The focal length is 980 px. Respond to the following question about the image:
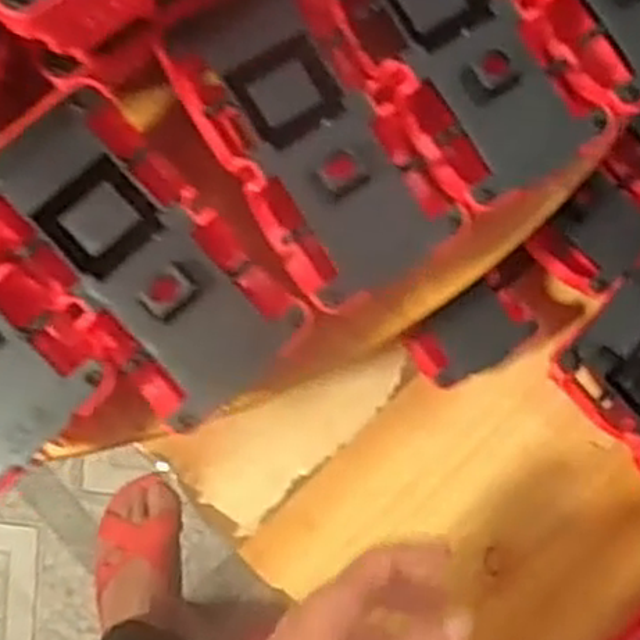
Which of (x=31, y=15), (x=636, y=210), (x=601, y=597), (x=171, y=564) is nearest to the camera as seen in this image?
(x=31, y=15)

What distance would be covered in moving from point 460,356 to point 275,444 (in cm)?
16.2

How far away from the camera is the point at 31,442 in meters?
0.421

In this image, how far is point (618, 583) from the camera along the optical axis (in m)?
0.693

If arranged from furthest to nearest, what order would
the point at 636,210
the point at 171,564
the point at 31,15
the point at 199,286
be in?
the point at 171,564 → the point at 636,210 → the point at 199,286 → the point at 31,15

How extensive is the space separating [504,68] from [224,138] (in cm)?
13.2

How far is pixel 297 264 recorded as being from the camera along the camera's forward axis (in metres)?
0.464

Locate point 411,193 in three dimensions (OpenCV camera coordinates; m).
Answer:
(0.043, -0.059, 0.449)

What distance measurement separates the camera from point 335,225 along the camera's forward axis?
0.442 m

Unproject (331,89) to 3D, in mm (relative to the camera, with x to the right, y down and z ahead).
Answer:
(6, -105, 446)

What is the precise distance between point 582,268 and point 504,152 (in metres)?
0.216

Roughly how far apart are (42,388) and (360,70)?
211mm

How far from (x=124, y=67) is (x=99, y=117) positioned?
4.7 centimetres

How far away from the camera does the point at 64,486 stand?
1.267 metres

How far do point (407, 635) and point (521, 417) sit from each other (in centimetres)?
31.2

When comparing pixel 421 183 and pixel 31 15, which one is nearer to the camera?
pixel 31 15

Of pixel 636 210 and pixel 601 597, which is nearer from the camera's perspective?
pixel 636 210

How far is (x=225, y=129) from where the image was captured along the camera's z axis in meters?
0.458

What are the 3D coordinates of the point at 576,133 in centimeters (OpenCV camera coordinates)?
(11.8, -8.6, 44.0)

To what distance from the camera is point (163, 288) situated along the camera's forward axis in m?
0.416

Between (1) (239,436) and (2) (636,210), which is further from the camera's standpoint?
(1) (239,436)

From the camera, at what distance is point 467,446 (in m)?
0.700

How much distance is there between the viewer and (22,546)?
1264 mm
